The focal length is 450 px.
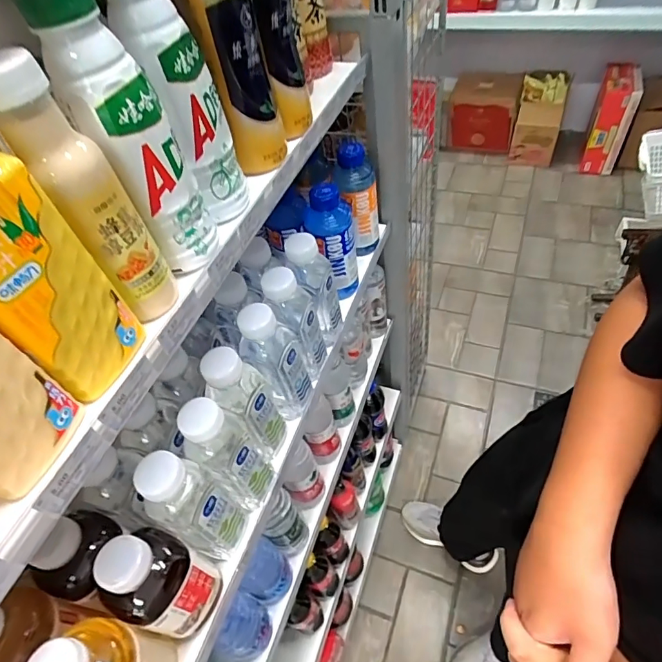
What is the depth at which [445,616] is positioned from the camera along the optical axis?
130.6 centimetres

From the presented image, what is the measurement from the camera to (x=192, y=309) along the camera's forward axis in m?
0.36

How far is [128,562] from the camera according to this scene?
1.193 ft

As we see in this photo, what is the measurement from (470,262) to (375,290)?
1.45m

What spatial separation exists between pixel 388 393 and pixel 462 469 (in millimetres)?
514

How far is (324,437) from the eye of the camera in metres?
0.76

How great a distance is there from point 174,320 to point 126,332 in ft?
0.12

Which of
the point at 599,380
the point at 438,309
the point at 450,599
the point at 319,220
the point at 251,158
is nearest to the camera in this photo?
the point at 599,380

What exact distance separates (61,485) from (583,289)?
7.180 feet

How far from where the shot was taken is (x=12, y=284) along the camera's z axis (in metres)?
0.24

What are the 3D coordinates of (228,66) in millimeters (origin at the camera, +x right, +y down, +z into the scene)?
(-90, -232, 390)

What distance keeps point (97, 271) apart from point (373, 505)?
1.25 metres

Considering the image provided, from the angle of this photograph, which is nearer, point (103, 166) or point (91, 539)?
point (103, 166)

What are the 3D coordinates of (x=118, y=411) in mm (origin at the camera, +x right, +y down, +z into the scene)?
(-146, 55, 308)

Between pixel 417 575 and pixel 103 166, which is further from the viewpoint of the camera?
pixel 417 575

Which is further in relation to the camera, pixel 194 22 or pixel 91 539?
pixel 91 539

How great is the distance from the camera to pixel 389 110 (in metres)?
0.90

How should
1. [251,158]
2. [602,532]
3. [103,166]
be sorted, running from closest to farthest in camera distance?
1. [103,166]
2. [602,532]
3. [251,158]

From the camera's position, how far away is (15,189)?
0.23 meters

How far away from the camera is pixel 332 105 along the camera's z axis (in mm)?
537

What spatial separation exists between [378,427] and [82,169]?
0.93m

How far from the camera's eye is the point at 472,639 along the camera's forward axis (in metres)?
1.22

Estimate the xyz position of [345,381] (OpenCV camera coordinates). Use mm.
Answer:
(27, 93, 820)
